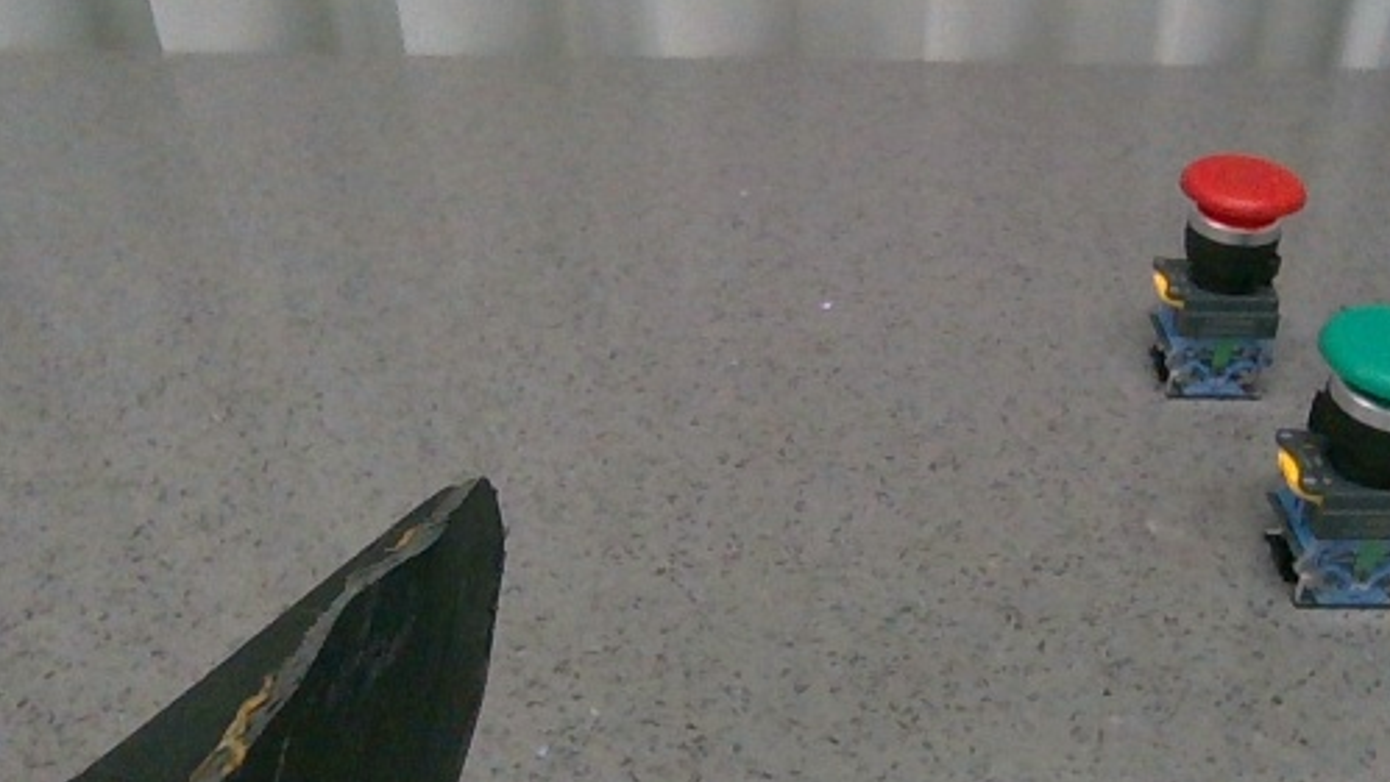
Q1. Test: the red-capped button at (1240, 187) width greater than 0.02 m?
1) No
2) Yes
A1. 2

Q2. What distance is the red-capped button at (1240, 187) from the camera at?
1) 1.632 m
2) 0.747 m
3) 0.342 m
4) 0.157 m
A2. 3

